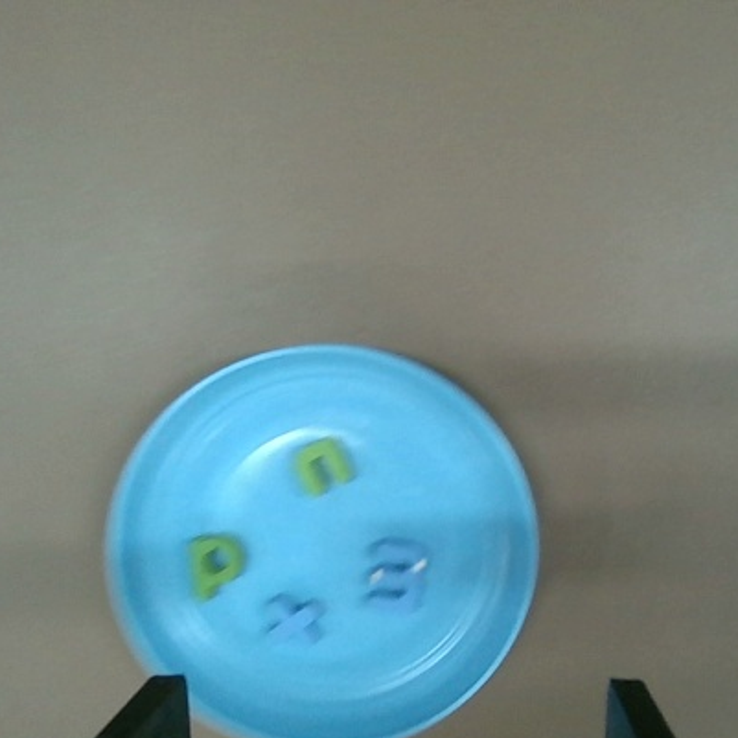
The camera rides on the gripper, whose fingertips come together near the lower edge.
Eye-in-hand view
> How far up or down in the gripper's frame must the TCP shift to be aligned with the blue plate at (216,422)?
It's 6.0 centimeters up in the gripper's frame.
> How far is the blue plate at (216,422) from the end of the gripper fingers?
The blue plate at (216,422) is 21.2 centimeters away.
